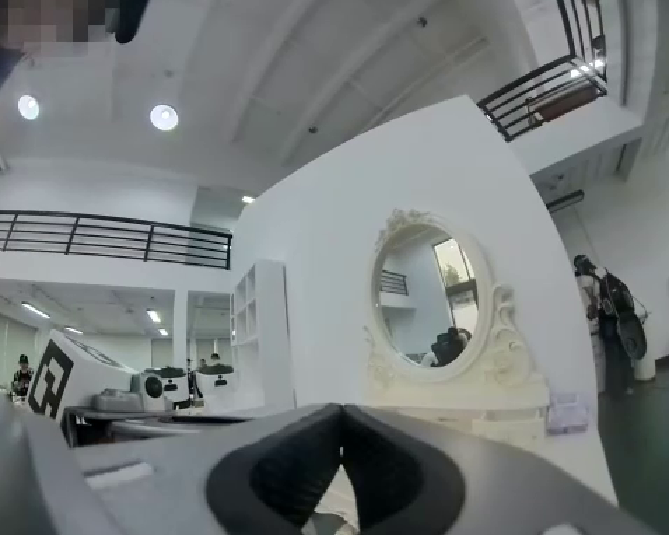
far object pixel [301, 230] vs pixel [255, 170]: Pixel [255, 170]
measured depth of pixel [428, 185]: 2.9 feet
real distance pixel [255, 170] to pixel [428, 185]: 18.2 feet
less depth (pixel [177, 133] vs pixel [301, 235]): Pixel [301, 235]
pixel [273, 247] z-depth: 7.1 feet
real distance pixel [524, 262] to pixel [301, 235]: 4.8 feet
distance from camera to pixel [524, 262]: 1.7 feet
